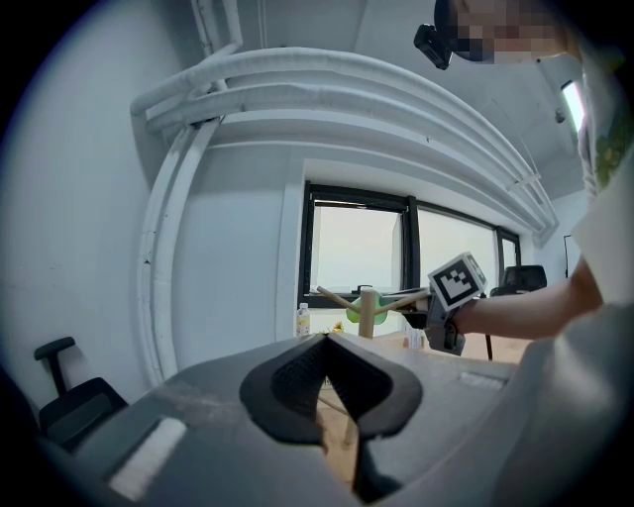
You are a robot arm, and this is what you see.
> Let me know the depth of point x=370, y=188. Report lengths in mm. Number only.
1131
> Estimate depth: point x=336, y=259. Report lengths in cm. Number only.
114.8
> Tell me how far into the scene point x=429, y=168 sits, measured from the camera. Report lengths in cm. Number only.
92.6
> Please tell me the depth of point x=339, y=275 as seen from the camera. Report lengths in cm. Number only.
113.9
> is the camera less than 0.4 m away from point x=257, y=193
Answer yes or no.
no
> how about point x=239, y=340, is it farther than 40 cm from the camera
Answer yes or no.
yes
